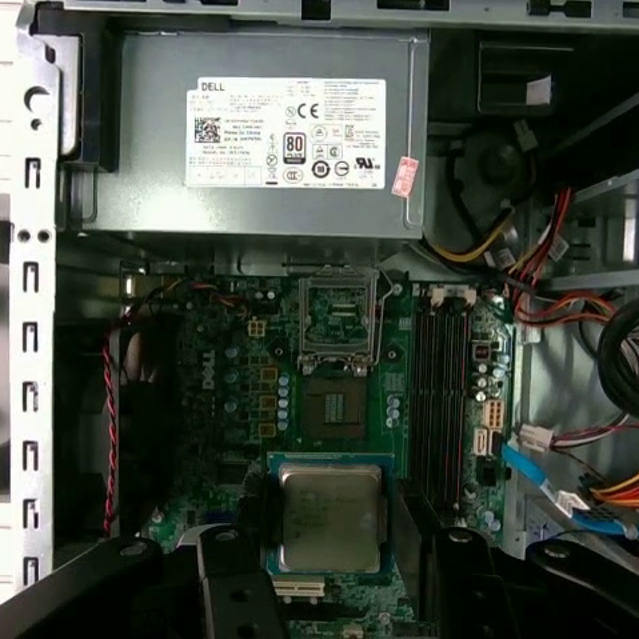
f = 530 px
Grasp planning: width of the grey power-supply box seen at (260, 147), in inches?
3.1
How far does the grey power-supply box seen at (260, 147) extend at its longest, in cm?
11.8
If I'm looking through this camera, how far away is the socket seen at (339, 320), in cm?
34.9
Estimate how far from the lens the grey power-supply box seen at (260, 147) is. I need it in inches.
8.1
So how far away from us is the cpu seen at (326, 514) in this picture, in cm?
15.6
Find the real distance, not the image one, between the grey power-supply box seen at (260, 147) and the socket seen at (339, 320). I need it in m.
0.162
